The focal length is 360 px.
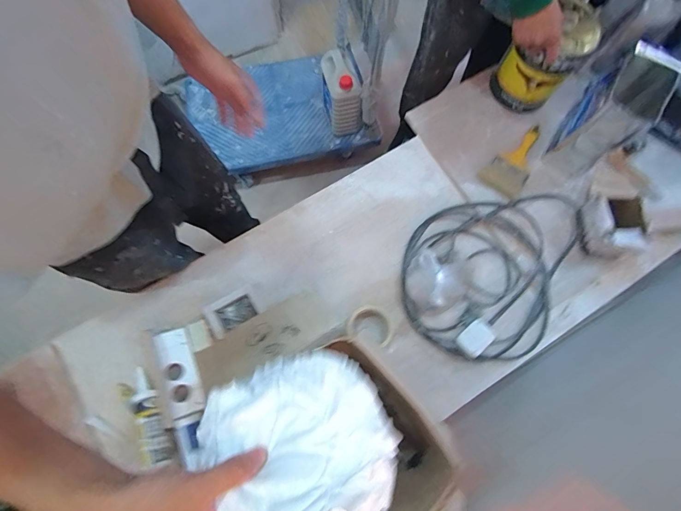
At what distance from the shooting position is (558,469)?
115.3 centimetres

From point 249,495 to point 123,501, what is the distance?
0.098 metres

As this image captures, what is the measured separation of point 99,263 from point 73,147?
0.346 metres

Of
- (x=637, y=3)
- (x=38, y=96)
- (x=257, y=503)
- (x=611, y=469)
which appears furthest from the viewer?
(x=611, y=469)

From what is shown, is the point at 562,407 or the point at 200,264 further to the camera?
the point at 562,407

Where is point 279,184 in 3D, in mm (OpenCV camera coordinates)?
(-238, -279, 1427)

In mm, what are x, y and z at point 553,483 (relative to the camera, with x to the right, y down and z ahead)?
(665, 713, 1139)

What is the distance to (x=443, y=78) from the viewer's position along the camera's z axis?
3.369 ft

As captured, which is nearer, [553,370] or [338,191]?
[338,191]

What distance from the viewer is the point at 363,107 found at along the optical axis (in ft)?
3.939

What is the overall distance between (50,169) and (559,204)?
0.973 metres

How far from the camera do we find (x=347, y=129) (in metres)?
1.332

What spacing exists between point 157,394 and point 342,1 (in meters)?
1.283

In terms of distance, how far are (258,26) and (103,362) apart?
4.068 feet

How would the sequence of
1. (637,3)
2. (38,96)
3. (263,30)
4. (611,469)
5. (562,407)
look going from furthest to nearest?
1. (263,30)
2. (562,407)
3. (611,469)
4. (637,3)
5. (38,96)

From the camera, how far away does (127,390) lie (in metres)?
0.791

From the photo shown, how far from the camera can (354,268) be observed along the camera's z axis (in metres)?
0.876

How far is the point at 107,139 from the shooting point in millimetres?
356

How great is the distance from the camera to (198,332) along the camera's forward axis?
0.827m

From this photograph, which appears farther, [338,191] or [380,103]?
[380,103]

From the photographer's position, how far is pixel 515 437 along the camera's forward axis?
125.8 cm

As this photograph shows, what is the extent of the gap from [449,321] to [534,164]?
1.552 feet

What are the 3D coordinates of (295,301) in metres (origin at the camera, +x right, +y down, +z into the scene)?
(-0.075, 0.076, 0.605)
